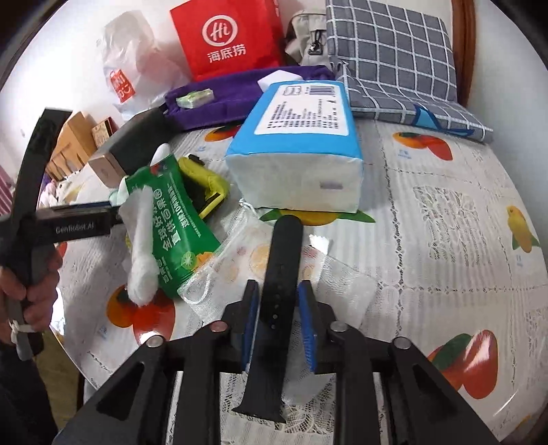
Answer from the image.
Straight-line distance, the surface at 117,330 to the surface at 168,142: 28 centimeters.
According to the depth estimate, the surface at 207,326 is 7 centimeters from the camera.
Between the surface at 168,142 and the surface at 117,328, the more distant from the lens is the surface at 168,142.
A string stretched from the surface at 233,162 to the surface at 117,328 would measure 17 centimeters.
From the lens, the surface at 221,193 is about 17 centimeters away.
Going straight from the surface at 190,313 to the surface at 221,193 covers 10 centimeters.
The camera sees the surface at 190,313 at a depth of 13 centimeters.
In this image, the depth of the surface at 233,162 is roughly 13 centimeters.
